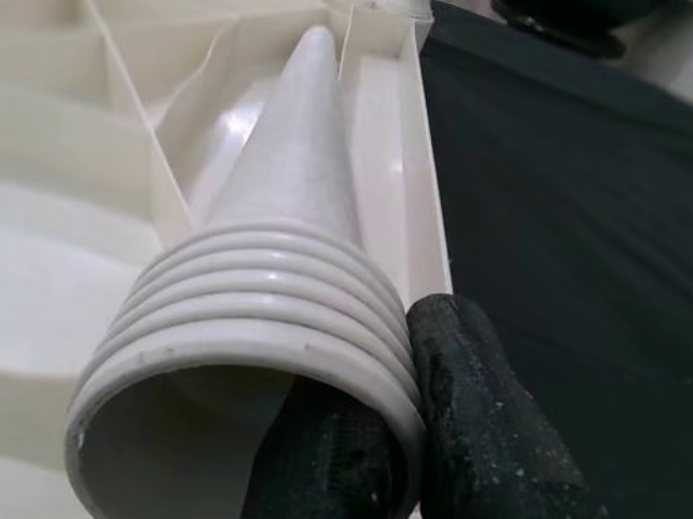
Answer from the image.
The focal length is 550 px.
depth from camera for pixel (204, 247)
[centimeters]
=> 7.5
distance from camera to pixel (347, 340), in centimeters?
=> 6.6
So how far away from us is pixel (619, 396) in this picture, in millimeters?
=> 231
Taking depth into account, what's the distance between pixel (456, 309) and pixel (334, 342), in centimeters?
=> 2.8
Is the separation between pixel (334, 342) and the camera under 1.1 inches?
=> No.
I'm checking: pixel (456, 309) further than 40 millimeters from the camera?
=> Yes.
